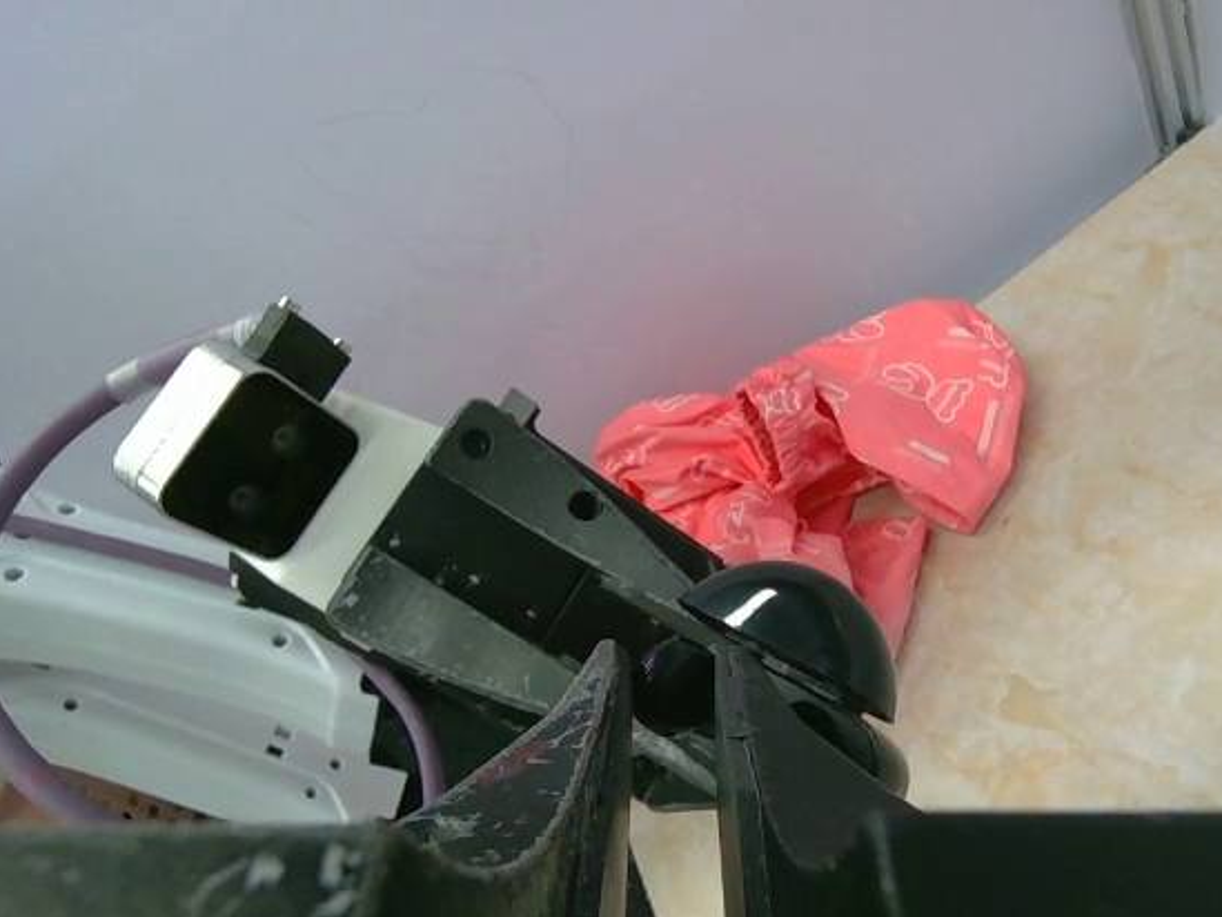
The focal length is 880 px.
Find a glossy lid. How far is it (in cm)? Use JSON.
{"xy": [802, 630], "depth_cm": 14.8}
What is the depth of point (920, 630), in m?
0.540
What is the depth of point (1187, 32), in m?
0.711
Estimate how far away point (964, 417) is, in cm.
58.0
